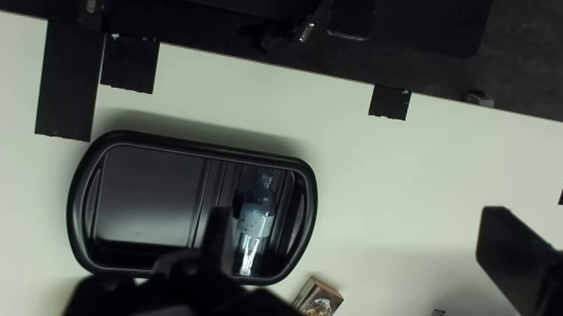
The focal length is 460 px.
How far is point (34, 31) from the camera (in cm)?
40.6
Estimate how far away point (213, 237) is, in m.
0.133
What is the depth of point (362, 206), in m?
0.554
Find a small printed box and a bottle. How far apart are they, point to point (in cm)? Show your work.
Small printed box: at (319, 302), depth ≈ 53.6 cm
Bottle: at (255, 217), depth ≈ 48.0 cm
Difference across the image ≈ 13.0 cm
Depth difference = 53.6 - 48.0 = 5.6 cm
Distance = √(difference across the image² + depth difference²) = √(13.0² + 5.6²) = 14.2 cm
